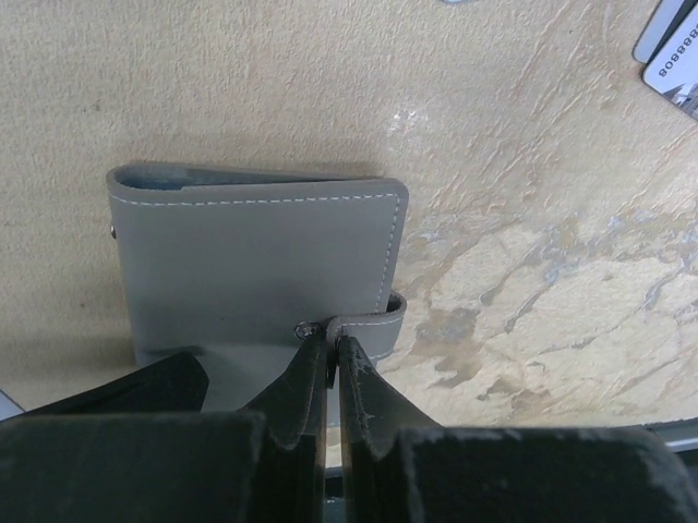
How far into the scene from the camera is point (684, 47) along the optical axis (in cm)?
13.4

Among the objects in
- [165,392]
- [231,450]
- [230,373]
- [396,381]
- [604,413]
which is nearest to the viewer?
[231,450]

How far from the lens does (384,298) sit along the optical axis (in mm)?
152

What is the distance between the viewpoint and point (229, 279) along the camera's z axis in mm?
134

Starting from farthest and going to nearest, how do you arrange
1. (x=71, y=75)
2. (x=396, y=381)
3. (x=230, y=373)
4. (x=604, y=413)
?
1. (x=604, y=413)
2. (x=396, y=381)
3. (x=230, y=373)
4. (x=71, y=75)

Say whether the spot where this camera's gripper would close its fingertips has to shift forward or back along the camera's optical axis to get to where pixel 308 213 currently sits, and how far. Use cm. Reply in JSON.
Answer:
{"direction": "back", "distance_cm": 2.1}

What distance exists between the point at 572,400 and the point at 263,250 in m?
0.184

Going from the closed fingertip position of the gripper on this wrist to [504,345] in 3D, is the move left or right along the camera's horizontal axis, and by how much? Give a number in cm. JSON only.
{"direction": "right", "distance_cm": 6.9}

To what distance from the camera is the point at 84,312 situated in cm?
14.5

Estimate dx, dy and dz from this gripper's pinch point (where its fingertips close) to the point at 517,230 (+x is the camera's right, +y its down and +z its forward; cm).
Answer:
(6.2, -3.9, 1.5)

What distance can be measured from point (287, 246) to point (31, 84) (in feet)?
0.233

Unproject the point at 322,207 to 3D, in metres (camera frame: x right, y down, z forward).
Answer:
(-0.007, -0.014, 0.127)

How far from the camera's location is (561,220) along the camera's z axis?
16.4 cm

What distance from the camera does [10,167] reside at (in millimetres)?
116

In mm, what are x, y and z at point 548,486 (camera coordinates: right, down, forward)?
(13, 15, 30)

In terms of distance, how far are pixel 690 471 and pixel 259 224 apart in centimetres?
32.1

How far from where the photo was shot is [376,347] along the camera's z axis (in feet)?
0.528

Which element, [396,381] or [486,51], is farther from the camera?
[396,381]

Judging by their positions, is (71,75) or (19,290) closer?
(71,75)

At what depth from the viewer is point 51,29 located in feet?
0.333

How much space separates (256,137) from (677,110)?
0.129m

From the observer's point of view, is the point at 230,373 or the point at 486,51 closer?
the point at 486,51

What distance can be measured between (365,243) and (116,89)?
7.4 centimetres

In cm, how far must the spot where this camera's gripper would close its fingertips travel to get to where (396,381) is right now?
5.9

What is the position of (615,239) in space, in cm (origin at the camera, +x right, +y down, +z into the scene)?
(9.8, -0.8, 17.5)

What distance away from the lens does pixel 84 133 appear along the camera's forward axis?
11.5 centimetres
